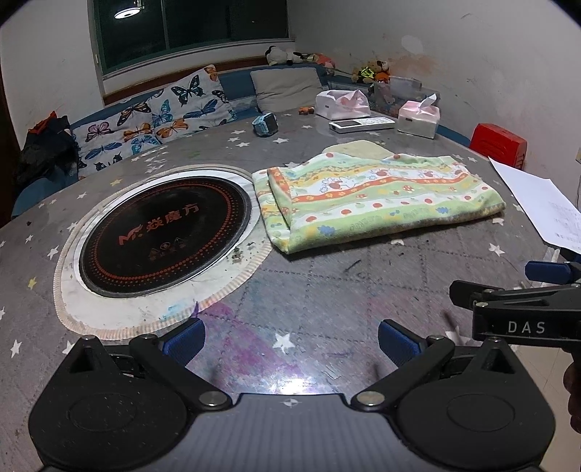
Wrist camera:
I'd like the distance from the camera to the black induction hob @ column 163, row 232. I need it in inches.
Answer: 11.6
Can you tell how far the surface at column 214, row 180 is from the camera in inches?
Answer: 15.0
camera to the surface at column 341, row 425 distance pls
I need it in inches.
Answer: 2.0
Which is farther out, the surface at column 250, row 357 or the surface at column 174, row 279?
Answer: surface at column 174, row 279
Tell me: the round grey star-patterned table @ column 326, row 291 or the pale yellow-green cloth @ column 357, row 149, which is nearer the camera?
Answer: round grey star-patterned table
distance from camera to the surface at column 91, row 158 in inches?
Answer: 51.6
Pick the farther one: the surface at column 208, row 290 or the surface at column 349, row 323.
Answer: surface at column 208, row 290
